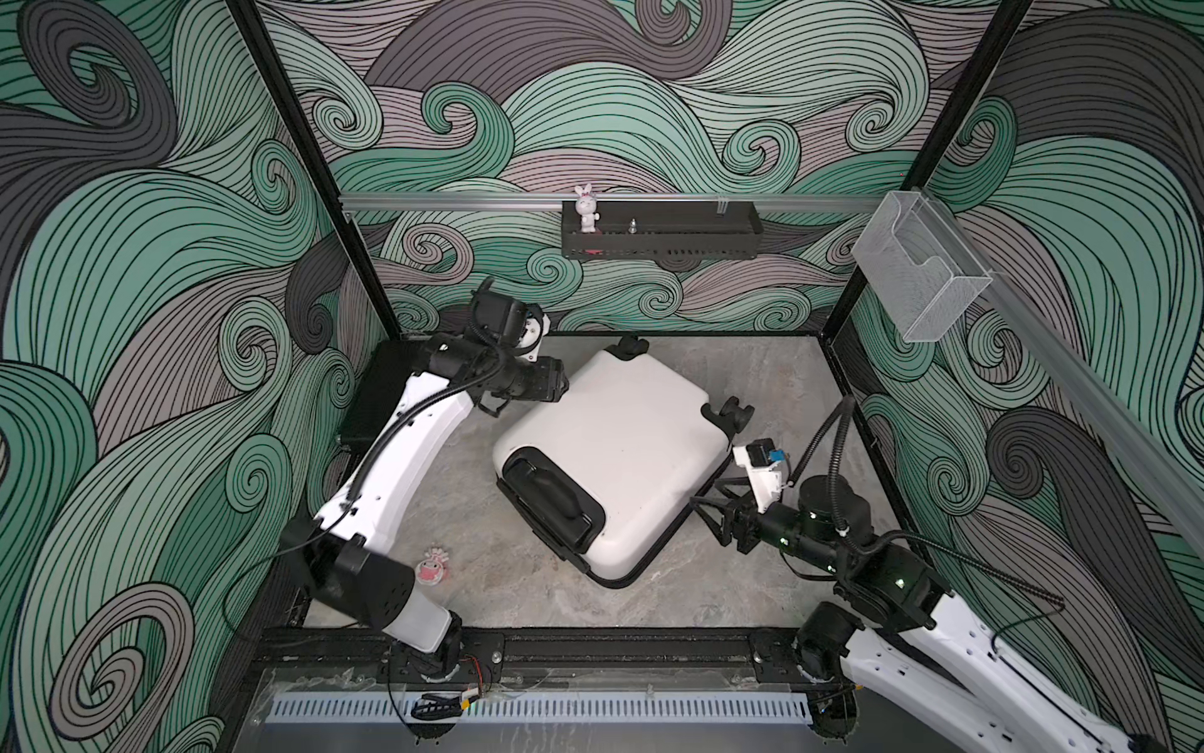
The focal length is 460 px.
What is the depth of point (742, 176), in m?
0.945
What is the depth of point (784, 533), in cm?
58.1
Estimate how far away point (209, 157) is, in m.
0.671
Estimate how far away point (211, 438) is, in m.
0.677
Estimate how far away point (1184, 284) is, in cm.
52.7
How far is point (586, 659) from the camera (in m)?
0.761
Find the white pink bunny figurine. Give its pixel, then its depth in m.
(586, 202), 0.901 m
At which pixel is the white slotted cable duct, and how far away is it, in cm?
(382, 706), 70.9 cm
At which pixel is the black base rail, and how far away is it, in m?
(491, 656), 0.744 m
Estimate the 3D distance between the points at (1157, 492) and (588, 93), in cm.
97.0
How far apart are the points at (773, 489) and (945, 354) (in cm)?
54.5
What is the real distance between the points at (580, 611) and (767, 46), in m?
1.022
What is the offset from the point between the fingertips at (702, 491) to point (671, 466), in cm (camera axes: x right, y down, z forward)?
-4.0, -2.8, 4.5
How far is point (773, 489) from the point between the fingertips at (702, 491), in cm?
11.7
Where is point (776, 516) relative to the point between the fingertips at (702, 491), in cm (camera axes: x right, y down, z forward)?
7.2, 0.6, -10.0
